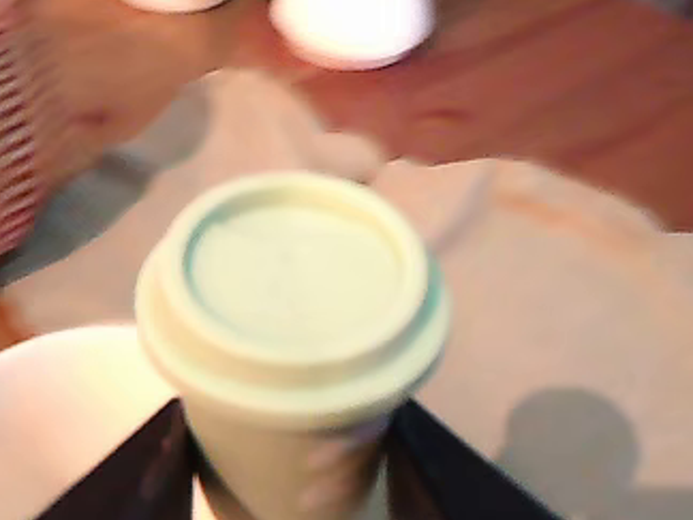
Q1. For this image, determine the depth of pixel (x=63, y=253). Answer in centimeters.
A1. 36.2 centimeters

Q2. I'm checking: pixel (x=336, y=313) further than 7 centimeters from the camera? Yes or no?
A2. Yes

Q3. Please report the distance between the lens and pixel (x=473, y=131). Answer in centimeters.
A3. 47.2 centimeters

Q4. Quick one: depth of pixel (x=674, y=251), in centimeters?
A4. 38.9 centimeters

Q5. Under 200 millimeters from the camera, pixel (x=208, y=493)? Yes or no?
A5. Yes

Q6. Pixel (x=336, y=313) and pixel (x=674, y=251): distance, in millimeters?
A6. 311 millimeters

